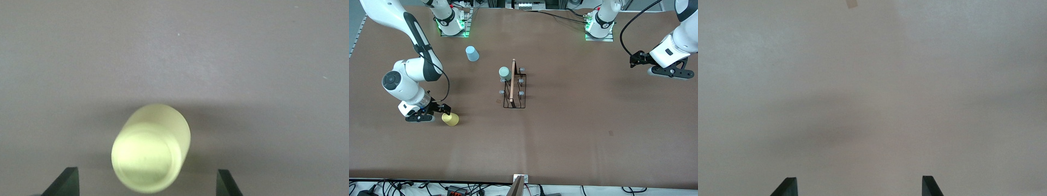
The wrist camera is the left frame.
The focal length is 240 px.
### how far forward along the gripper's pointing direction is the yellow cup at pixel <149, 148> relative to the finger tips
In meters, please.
0.018 m

